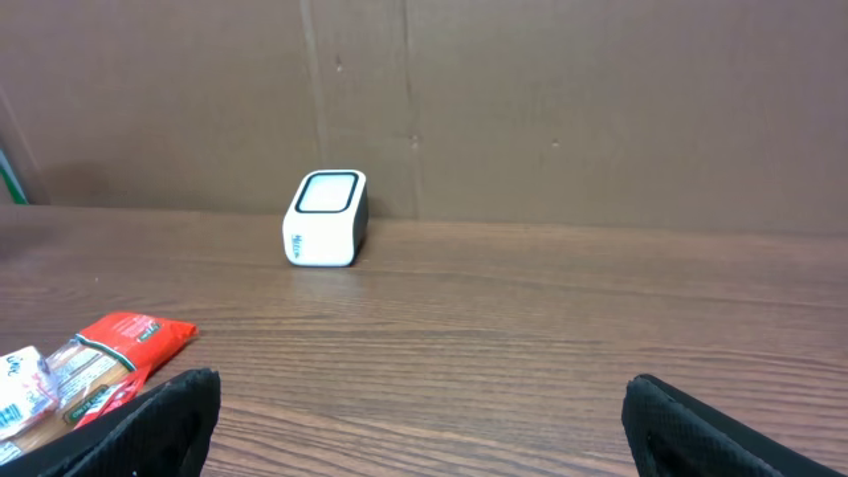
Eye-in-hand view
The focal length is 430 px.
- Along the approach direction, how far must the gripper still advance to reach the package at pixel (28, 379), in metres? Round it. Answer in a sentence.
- The axial distance from the jaws to the package at pixel (28, 379) is 0.15m.
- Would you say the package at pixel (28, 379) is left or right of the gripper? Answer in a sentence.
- In the photo, the package at pixel (28, 379) is found to the left of the gripper.
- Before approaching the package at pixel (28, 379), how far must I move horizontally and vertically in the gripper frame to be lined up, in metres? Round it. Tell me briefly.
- Shift 0.27m left and 0.14m down.
